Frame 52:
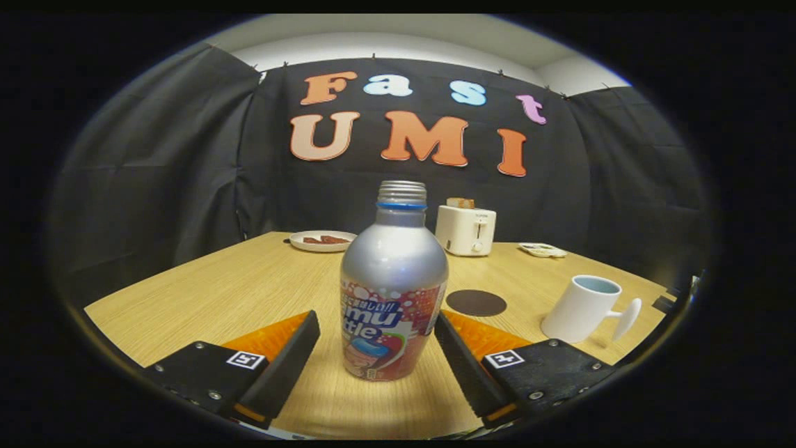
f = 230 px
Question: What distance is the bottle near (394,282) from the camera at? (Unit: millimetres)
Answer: 119 millimetres.

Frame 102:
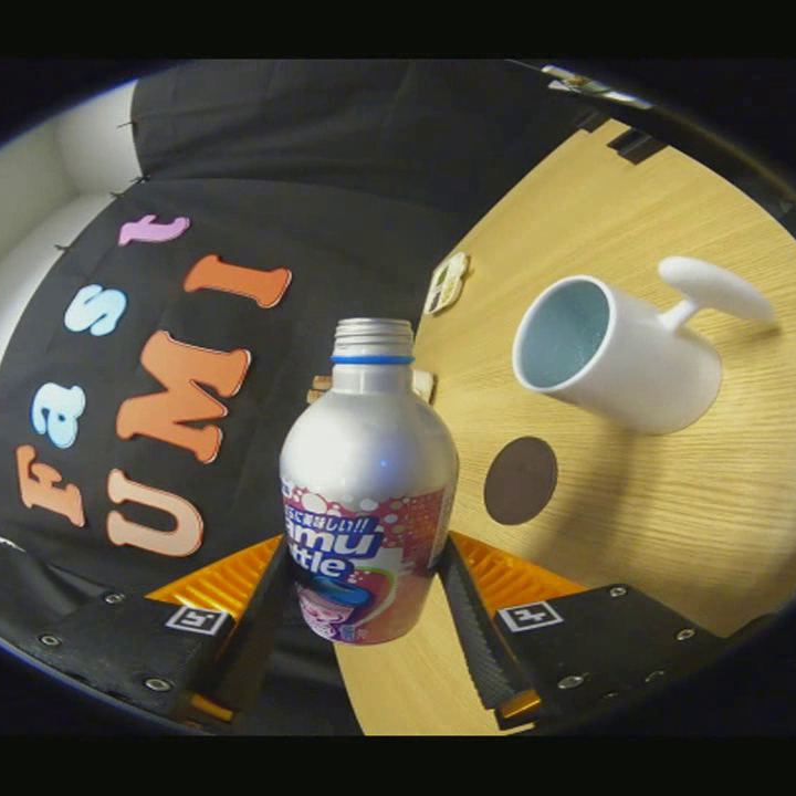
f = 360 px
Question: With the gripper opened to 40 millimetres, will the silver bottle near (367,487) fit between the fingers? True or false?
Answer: False.

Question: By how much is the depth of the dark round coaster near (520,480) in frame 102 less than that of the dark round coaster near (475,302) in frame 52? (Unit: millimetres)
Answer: 42 millimetres.

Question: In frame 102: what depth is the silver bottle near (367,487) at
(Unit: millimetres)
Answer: 99 millimetres.

